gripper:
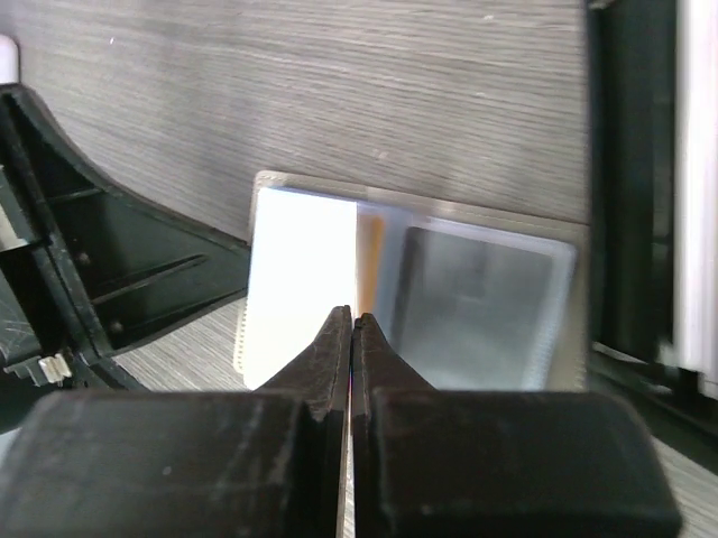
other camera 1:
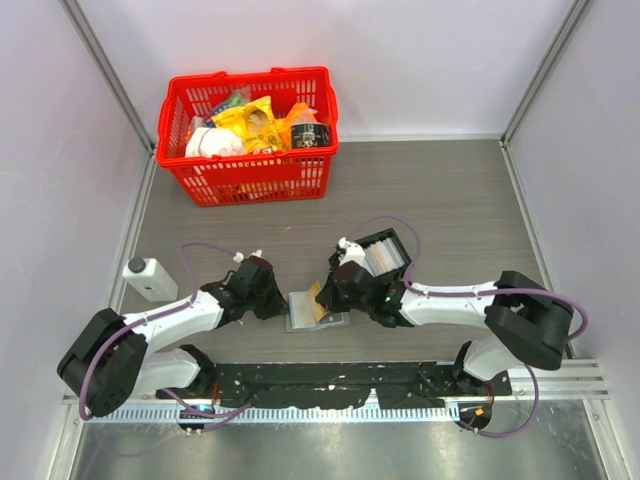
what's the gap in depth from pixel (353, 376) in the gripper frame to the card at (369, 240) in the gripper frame 8.7 cm.
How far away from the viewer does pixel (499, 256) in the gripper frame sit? 16.2 cm.
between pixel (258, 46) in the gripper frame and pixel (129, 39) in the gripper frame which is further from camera Pixel (129, 39) in the gripper frame.
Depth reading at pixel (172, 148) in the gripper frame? 25.4 cm.
